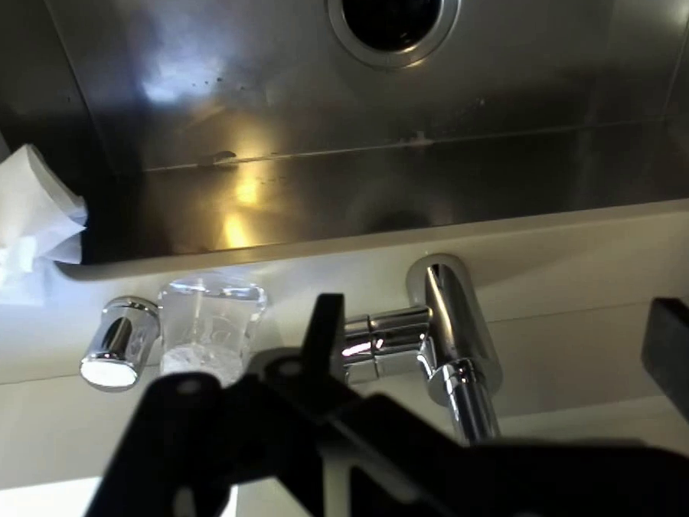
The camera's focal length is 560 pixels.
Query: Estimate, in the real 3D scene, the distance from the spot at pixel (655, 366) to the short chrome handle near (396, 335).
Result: 25.3 centimetres
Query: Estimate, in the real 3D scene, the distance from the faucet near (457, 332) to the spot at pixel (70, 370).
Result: 32.9 centimetres
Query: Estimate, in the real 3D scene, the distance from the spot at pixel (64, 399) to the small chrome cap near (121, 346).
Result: 10.2 centimetres
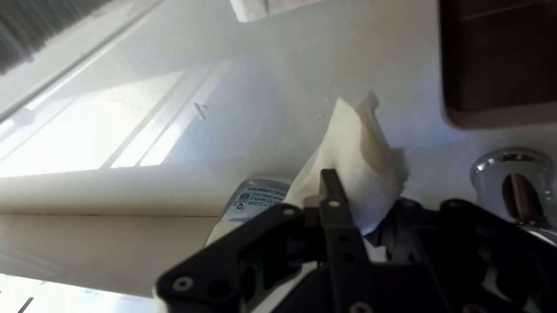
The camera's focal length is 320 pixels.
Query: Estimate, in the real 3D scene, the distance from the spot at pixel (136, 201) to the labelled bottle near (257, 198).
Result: 21.0 centimetres
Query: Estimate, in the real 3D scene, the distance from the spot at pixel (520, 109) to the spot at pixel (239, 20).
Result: 18.6 centimetres
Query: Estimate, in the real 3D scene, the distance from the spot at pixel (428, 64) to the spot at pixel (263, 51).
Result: 9.9 centimetres
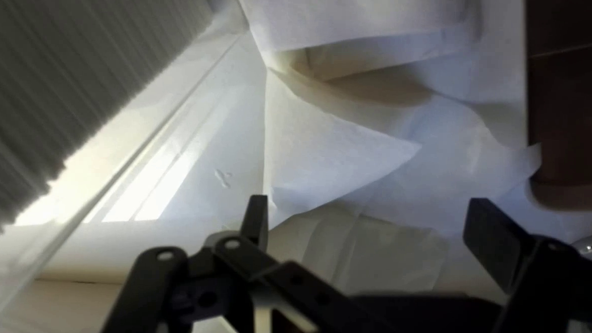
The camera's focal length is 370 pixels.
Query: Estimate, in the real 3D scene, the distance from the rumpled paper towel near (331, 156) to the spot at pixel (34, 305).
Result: 51.2 centimetres
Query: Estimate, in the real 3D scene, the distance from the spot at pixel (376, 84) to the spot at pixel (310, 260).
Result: 10.8 centimetres
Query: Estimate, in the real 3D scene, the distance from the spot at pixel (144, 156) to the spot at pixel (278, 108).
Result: 13.2 centimetres
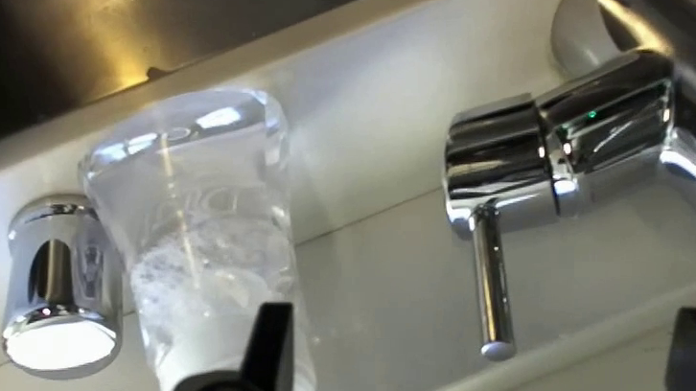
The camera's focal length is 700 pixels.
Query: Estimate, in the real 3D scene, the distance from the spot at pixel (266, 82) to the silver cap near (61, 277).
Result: 10.7 centimetres
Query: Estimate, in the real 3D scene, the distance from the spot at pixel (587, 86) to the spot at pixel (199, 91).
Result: 14.2 centimetres
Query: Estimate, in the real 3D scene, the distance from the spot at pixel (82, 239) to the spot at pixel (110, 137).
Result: 4.1 centimetres
